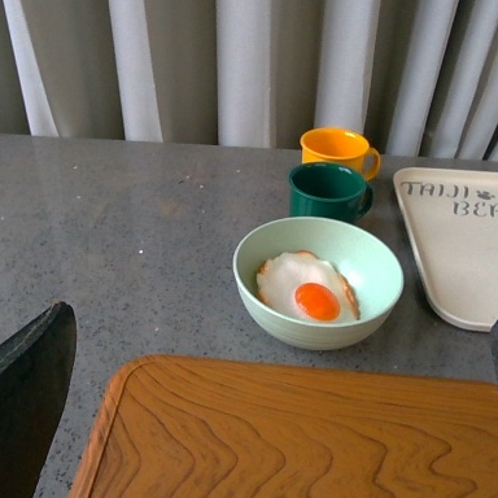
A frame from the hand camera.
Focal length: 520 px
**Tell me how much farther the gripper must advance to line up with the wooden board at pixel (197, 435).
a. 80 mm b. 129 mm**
b

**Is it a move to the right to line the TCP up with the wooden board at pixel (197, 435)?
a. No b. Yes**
a

